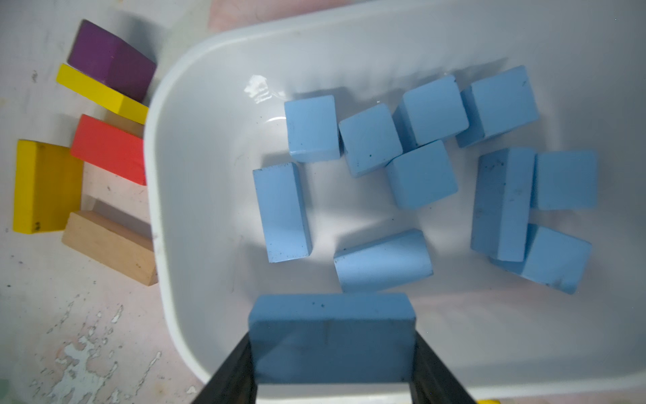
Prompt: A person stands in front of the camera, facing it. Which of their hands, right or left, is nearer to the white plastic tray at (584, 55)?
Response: left

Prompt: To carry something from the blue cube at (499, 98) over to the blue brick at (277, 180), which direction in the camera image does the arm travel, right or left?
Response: left

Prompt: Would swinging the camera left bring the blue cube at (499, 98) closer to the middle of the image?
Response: no

